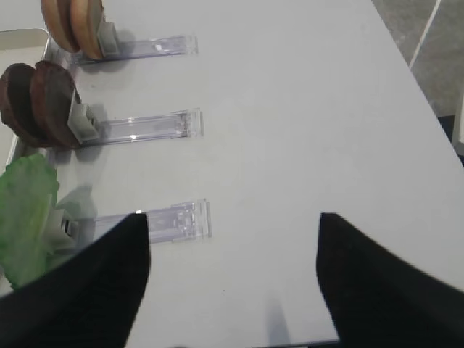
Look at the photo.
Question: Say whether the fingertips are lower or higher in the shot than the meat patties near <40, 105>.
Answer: Lower

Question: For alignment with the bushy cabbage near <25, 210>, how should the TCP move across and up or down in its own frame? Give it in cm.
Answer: Left: 16.0 cm, down: 6.8 cm

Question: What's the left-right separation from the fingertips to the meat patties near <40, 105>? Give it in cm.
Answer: Left: 17.9 cm

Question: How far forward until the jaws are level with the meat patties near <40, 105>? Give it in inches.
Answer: 8.9 in

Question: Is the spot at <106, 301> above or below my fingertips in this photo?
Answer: Below

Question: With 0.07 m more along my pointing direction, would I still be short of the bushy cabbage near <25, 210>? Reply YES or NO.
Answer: YES

